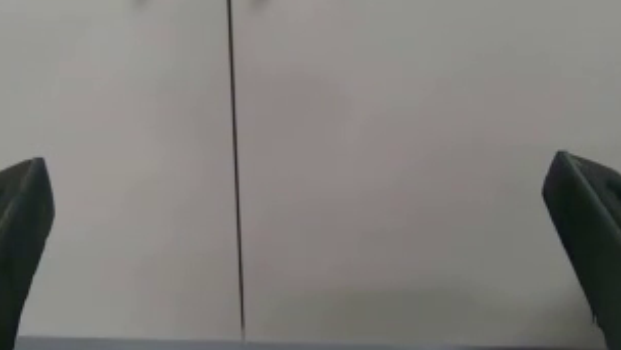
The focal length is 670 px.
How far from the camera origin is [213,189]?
0.59 metres

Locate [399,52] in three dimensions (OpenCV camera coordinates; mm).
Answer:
(64, -90, 501)

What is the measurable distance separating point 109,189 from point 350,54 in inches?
9.74

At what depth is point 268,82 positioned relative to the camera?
0.51 metres

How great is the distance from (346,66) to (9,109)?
10.66 inches

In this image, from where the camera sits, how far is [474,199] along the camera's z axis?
1.997ft

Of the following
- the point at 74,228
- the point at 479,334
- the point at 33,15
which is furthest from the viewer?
the point at 479,334

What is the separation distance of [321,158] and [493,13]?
0.18 m

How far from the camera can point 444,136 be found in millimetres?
558

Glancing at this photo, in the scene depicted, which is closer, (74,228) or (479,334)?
(74,228)

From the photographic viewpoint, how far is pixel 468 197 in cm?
60.6

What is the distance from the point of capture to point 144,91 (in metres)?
0.52

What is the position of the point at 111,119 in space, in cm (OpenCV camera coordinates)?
(-16.3, -4.5, 53.2)

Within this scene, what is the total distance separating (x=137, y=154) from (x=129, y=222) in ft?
0.28

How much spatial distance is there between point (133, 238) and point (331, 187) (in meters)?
0.20

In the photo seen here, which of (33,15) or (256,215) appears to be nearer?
(33,15)

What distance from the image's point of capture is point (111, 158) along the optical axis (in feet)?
1.83

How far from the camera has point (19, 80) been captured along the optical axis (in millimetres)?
502

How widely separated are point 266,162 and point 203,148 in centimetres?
5.6

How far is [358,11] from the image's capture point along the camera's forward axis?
477mm

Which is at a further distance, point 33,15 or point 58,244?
point 58,244

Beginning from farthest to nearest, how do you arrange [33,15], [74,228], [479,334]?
[479,334] → [74,228] → [33,15]

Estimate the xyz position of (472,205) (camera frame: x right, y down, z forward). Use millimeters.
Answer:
(145, 28, 613)
